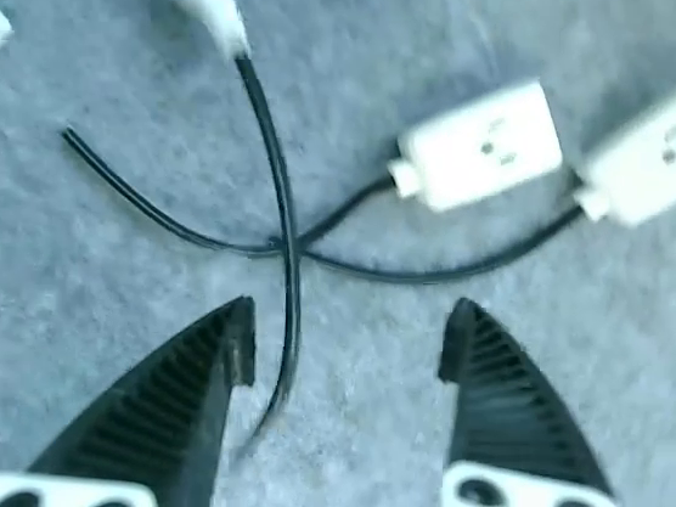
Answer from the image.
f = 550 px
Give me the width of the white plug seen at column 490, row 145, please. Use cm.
3.2 centimeters
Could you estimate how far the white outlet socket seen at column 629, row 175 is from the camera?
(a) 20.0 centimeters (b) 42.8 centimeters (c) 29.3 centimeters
(a) 20.0 centimeters
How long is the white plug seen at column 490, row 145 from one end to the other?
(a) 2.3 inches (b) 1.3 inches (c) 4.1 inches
(a) 2.3 inches
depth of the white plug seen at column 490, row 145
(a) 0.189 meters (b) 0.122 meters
(a) 0.189 meters
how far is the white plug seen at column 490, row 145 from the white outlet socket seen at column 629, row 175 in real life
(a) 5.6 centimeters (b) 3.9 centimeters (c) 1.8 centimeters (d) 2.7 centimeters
(a) 5.6 centimeters
